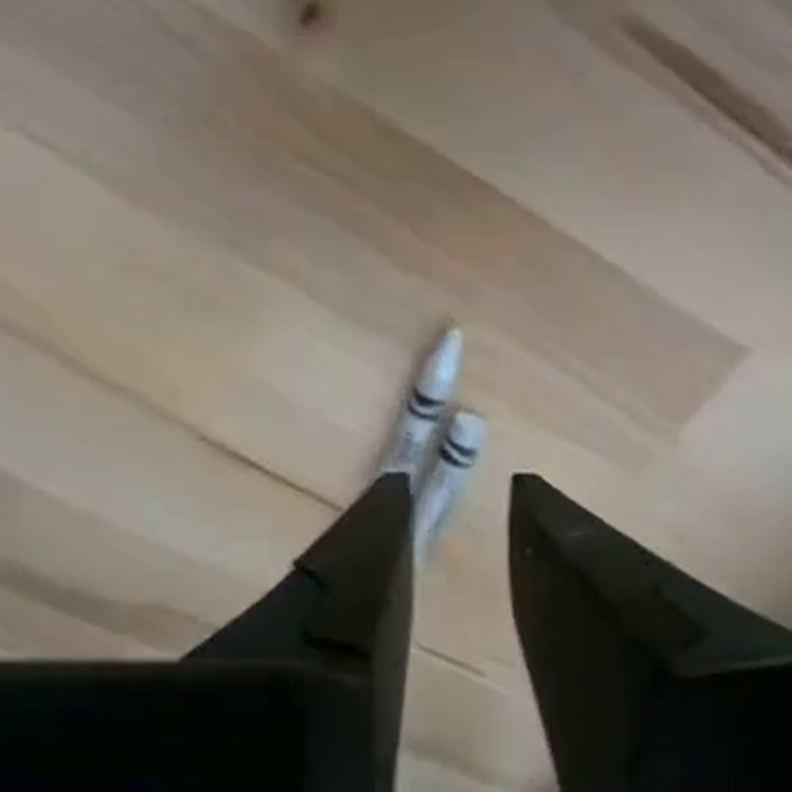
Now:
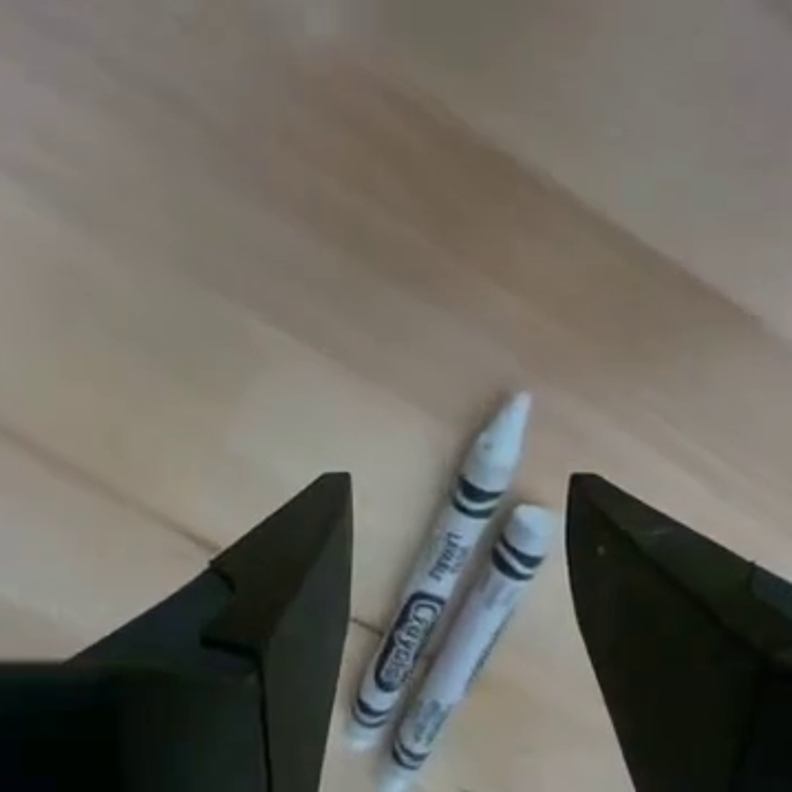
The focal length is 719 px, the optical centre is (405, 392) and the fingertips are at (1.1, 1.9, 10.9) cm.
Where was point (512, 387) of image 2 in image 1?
[449, 323]
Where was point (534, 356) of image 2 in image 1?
[464, 297]
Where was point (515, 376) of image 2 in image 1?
[450, 312]
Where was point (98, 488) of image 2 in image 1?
[138, 406]
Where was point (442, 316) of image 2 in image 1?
[397, 269]
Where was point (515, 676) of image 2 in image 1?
[459, 548]
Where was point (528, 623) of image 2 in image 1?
[467, 504]
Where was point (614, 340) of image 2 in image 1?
[520, 286]
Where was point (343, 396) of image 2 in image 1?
[326, 329]
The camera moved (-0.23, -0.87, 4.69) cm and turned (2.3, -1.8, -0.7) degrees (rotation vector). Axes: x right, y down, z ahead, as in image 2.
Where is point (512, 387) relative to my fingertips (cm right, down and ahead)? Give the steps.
Same point in image 1: (449, 323)
Lens distortion: small
Corrected for the turn = (449, 323) rotated by (-2.3, 1.8, 0.7) degrees = (472, 353)
Disparity in x = 472 - 512 = -40 px
Pixels from centre = 472 - 405 = 67 px
Depth = (focal length * move right - pixels from centre * move ahead) / disparity = (719 * (-0.23) - 67 * 4.69) / (-40) = (-165.37 - 314.23) / (-40) = -479.6 / (-40) = 12.0 cm
Right of the camera = (x - centre x) * depth / focal length = (512 - 405) * 12.0 / 719 = 1.8 cm
Down from the camera = (y - centre y) * depth / focal length = (387 - 392) * 12.0 / 719 = -0.1 cm
From the fingertips = (right, down, depth) - fingertips = (1.8, -0.1, 12.0) - (1.1, 1.9, 10.9) = (0.7, -2.0, 1.1) cm
Is that point where the fingertips would close? no
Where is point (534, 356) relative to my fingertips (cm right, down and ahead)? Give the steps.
Same point in image 1: (464, 297)
Lens distortion: small
Corrected for the turn = (464, 297) rotated by (-2.3, 1.8, 0.7) degrees = (487, 327)
Disparity in x = 487 - 534 = -47 px
Pixels from centre = 487 - 405 = 82 px
Depth = (focal length * move right - pixels from centre * move ahead) / disparity = (719 * (-0.23) - 82 * 4.69) / (-47) = (-165.37 - 384.58) / (-47) = -549.95 / (-47) = 11.7 cm
Right of the camera = (x - centre x) * depth / focal length = (534 - 405) * 11.7 / 719 = 2.1 cm
Down from the camera = (y - centre y) * depth / focal length = (356 - 392) * 11.7 / 719 = -0.6 cm
From the fingertips = (right, down, depth) - fingertips = (2.1, -0.6, 11.7) - (1.1, 1.9, 10.9) = (1.0, -2.5, 0.8) cm
Is that point where the fingertips would close? no
